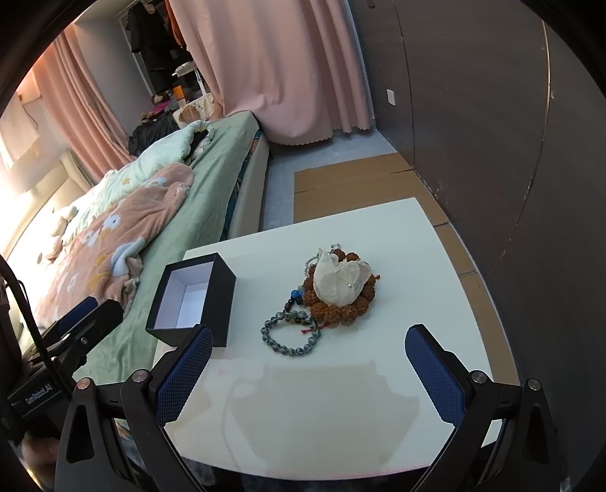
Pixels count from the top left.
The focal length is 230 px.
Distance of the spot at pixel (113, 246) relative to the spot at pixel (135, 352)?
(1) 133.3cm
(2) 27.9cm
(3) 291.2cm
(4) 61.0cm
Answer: 2
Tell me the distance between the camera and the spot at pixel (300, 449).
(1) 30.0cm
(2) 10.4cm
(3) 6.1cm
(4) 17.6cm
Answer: 4
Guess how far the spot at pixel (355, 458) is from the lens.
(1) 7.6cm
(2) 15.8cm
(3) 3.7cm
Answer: 2
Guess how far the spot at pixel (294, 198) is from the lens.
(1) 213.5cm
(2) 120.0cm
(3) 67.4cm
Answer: 2
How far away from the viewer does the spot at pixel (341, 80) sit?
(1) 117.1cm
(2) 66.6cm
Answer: 1
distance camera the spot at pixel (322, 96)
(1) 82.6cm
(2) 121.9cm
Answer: 2
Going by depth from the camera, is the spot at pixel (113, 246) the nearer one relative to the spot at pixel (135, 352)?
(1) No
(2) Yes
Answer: 1
